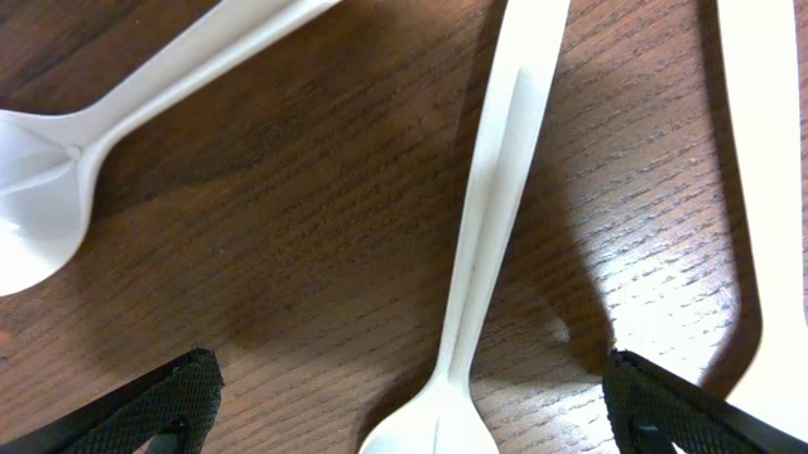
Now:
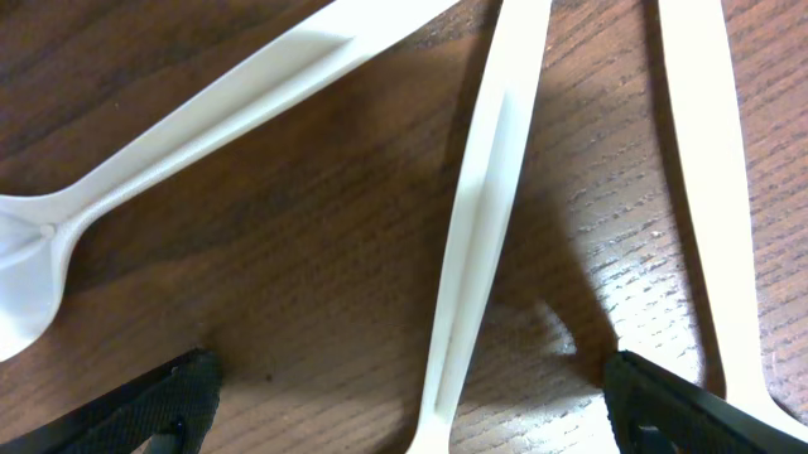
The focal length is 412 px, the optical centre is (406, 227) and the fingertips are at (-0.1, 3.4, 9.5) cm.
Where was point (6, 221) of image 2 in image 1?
[35, 140]
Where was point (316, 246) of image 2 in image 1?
[336, 171]
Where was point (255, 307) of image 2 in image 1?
[277, 232]
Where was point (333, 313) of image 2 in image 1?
[353, 241]
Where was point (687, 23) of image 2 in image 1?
out of view
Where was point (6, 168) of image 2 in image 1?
[33, 88]
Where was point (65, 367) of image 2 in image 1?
[94, 292]
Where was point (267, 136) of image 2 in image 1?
[289, 51]
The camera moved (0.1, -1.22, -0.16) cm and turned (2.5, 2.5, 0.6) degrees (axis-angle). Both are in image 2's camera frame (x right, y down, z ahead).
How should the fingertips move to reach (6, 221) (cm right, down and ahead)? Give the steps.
Match in image 1: (35, 140)
Lens distortion: small
Without the rotation = (35, 140) rotated by (-2.5, -2.5, -0.6) degrees = (4, 160)
Disparity in y = 160 − 221 = -61 px
Pixels from centre = 160 − 227 = -67 px
Depth = (focal length × move down − pixels from centre × move ahead) / disparity = (412 × (-1.22) − (-67) × (-0.16)) / (-61) = (-502.64 − 10.72) / (-61) = -513.36 / (-61) = 8.4 cm
Right of the camera = (x − centre x) × depth / focal length = (6 − 406) × 8.4 / 412 = -8.2 cm
Down from the camera = (y − centre y) × depth / focal length = (221 − 227) × 8.4 / 412 = -0.1 cm
Offset = (right, down, depth) − fingertips = (-8.2, -0.1, 8.4) − (-0.1, 3.4, 9.5) = (-8.1, -3.5, -1.1) cm
Between the fingers? no
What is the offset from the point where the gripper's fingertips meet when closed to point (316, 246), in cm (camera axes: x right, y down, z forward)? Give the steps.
Match in image 1: (336, 171)
Lens distortion: small
Without the rotation = (336, 171) rotated by (-2.5, -2.5, -0.6) degrees = (317, 190)
Disparity in y = 190 − 246 = -56 px
Pixels from centre = 190 − 227 = -37 px
Depth = (focal length × move down − pixels from centre × move ahead) / disparity = (412 × (-1.22) − (-37) × (-0.16)) / (-56) = (-502.64 − 5.92) / (-56) = -508.56 / (-56) = 9.1 cm
Right of the camera = (x − centre x) × depth / focal length = (316 − 406) × 9.1 / 412 = -2.0 cm
Down from the camera = (y − centre y) × depth / focal length = (246 − 227) × 9.1 / 412 = 0.4 cm
Offset = (right, down, depth) − fingertips = (-2.0, 0.4, 9.1) − (-0.1, 3.4, 9.5) = (-1.9, -3.0, -0.4) cm
Between the fingers? no
